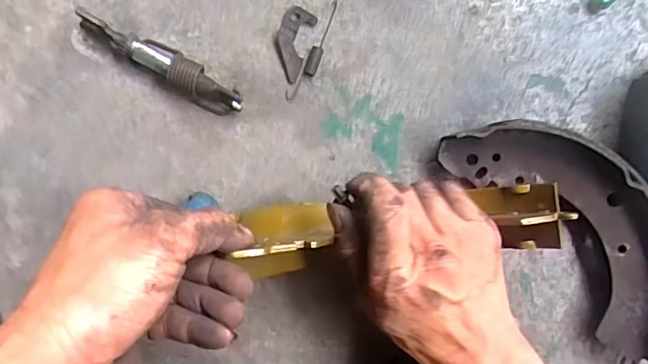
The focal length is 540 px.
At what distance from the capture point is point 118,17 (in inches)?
15.35

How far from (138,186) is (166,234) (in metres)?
0.169

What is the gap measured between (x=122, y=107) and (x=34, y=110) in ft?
0.208

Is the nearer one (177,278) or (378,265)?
(177,278)

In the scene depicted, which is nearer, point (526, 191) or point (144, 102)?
point (526, 191)

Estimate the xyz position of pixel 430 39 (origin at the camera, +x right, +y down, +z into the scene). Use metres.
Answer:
(0.077, -0.103, 0.387)

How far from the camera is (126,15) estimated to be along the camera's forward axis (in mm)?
390

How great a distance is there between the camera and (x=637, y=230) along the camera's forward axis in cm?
36.8

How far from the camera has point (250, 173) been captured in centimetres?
39.6

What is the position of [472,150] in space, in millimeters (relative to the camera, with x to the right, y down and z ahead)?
(103, -22, 371)

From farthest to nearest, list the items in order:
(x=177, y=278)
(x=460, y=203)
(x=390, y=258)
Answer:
(x=460, y=203) → (x=390, y=258) → (x=177, y=278)

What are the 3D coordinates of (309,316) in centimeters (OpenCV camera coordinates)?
(-1.1, 10.0, 40.2)

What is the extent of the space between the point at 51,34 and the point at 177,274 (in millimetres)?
246

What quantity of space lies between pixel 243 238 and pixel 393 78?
17.6 centimetres

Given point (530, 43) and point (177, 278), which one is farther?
point (530, 43)

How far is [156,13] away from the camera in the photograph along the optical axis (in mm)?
390

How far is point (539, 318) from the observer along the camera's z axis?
40.1cm

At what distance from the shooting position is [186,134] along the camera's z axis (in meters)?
0.394

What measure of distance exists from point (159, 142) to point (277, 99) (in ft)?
0.300

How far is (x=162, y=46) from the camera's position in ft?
1.270

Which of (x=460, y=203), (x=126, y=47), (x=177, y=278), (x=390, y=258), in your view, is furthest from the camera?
(x=126, y=47)

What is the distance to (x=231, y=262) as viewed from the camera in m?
0.283

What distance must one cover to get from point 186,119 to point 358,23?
0.468 ft
